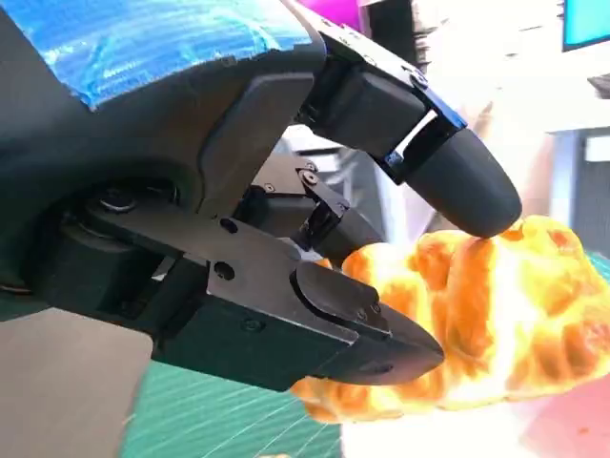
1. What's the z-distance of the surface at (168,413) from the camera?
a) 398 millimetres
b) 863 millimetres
a) 398 millimetres
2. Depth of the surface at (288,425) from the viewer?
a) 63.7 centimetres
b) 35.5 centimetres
b) 35.5 centimetres
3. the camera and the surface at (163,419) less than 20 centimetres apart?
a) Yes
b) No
b) No
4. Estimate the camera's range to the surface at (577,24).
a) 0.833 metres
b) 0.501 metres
a) 0.833 metres
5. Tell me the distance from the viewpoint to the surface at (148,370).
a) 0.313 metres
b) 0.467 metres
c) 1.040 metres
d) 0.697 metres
b) 0.467 metres
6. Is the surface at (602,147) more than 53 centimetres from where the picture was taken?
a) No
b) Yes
b) Yes
